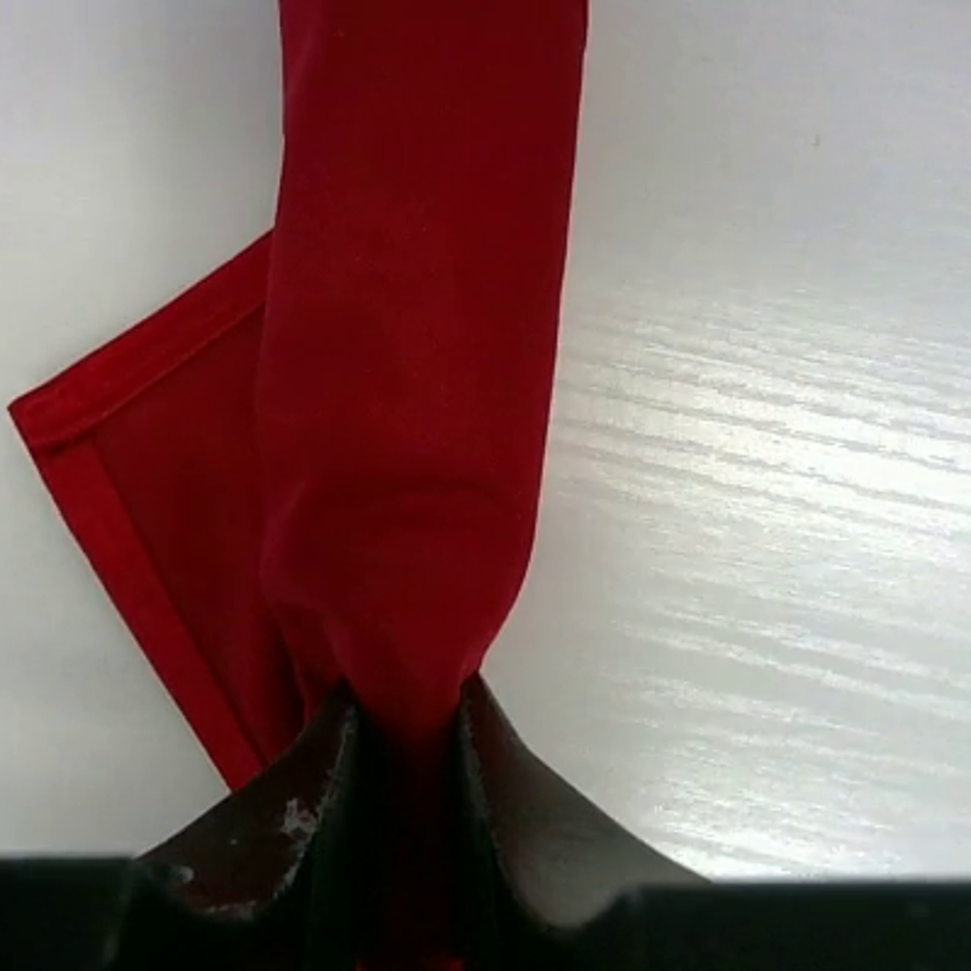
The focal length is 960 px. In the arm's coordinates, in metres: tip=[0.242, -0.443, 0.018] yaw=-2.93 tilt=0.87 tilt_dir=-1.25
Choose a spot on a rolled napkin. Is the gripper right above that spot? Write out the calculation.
Rolled napkin: at (414, 354)
Going straight down, the gripper lands at: (395, 697)
Error right in the image ≈ 0.005 m
Error up in the image ≈ 0.048 m
Image right, in the arm's axes = (cos(yaw), sin(yaw)) = (cos(-2.93), sin(-2.93)) = (-0.978, -0.210)
Image up, in the arm's axes = (-sin(yaw), cos(yaw)) = (0.210, -0.978)
Move = error right × image right + error up × image up = 0.005 × (-0.978, -0.210) + 0.048 × (0.210, -0.978) = (0.005, -0.048) m
Target = tip + move = (0.242, -0.443) + (0.005, -0.048) = (0.247, -0.491) m
Distance to move = √(0.005² + (-0.048)²) = 0.048 m
Lined up (within 0.02 m)? 0.048 ≥ 0.02, so no
